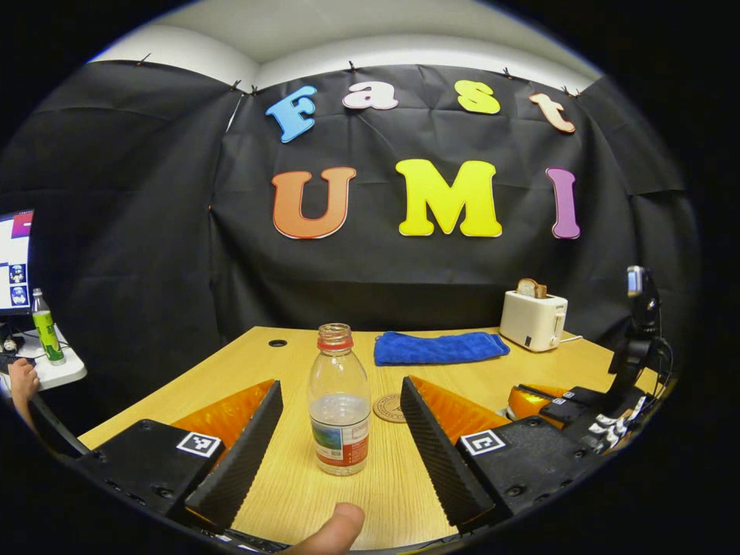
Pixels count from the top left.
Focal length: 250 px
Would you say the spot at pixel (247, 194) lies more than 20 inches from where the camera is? yes
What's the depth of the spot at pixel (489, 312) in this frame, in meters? 0.734 meters
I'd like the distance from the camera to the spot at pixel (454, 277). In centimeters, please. 71.1 centimeters
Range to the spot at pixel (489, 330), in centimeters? 72.3 centimeters
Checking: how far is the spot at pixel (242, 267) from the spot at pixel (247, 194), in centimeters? 29.8 centimeters
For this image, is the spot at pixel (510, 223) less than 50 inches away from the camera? yes
